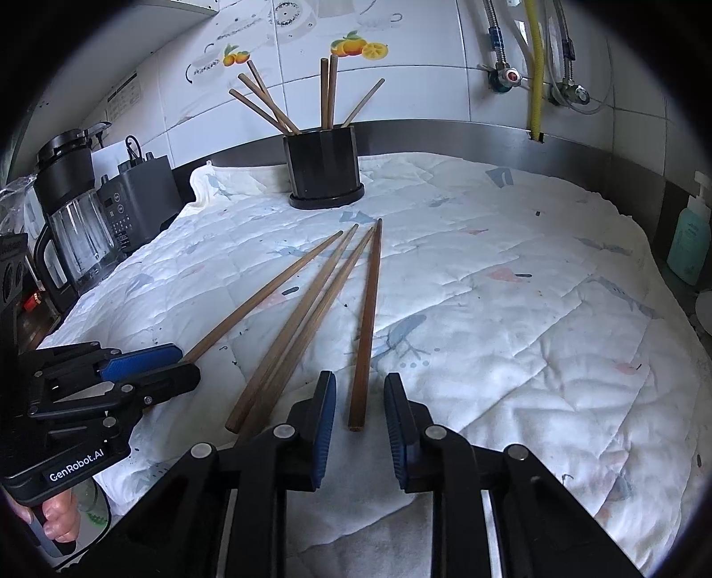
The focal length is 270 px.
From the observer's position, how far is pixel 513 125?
34.9 cm

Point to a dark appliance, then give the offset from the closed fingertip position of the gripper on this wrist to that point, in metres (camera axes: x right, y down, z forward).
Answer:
[137,200], offset (-0.411, -0.236, 0.227)

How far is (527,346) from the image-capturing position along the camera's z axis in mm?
133

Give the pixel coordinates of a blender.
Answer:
(71, 222)

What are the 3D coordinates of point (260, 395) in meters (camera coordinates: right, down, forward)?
(-0.049, 0.045, 0.127)

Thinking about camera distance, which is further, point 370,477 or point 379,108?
point 379,108

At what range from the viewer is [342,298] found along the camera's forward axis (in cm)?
18.9

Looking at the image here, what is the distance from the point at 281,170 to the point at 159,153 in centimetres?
39.2

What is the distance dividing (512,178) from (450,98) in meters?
0.177

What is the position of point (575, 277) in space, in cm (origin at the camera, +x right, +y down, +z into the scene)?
(18.6, -2.5, 17.8)

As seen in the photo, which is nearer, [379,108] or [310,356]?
[310,356]

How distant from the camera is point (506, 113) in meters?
0.339

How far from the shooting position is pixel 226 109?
0.407 m

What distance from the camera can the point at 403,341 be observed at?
149 mm

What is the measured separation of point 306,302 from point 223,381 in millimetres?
78

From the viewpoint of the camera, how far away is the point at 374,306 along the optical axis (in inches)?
6.90

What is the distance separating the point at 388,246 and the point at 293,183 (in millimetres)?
213

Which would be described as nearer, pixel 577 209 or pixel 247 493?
pixel 247 493

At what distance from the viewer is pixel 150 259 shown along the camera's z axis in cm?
31.5
